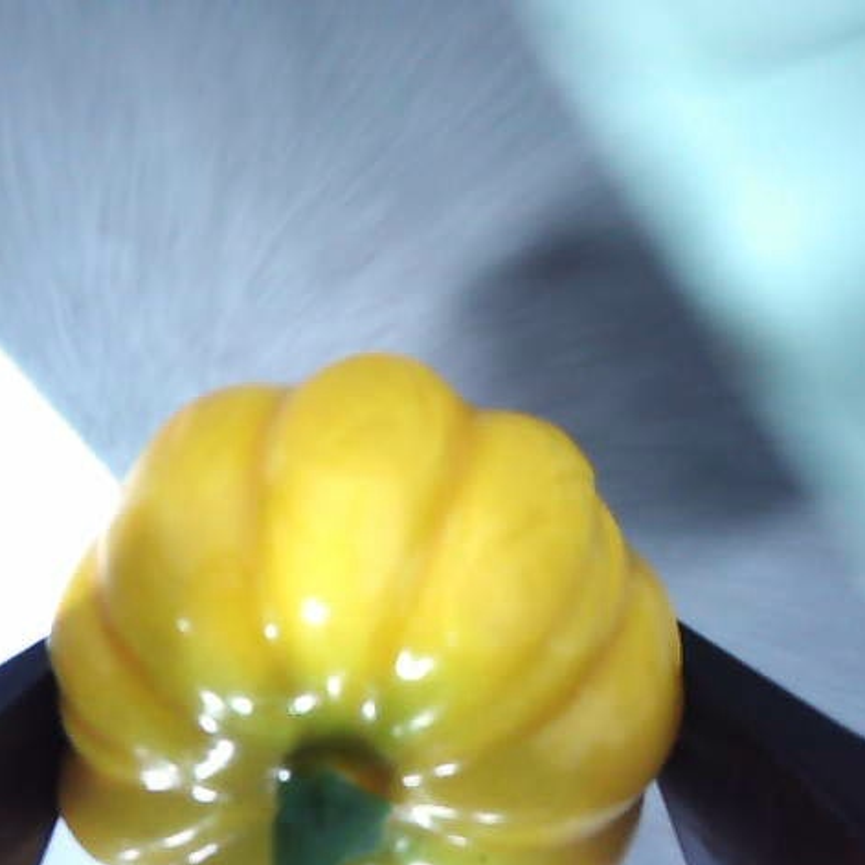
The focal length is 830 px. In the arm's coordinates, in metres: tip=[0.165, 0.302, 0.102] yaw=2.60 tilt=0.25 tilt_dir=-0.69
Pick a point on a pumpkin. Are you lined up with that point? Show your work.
Pumpkin: at (366, 608)
Where the gripper would land: (366, 637)
Error right in the picture: about 0.009 m
Error up in the picture: about 0.028 m
Picture right, in the arm's axes = (cos(yaw), sin(yaw)) = (cos(2.60), sin(2.60)) = (-0.857, 0.516)
Picture up, in the arm's axes = (-sin(yaw), cos(yaw)) = (-0.516, -0.857)
Move = error right * picture right + error up * picture up = 0.009 * (-0.857, 0.516) + 0.028 * (-0.516, -0.857) = (-0.022, -0.019) m
Target = tip + move = (0.165, 0.302) + (-0.022, -0.019) = (0.143, 0.283) m
Length of the move = sqrt((-0.022)^2 + (-0.019)^2) = 0.029 m
Lined up (within 0.02 m)? 0.029 >= 0.02, so no
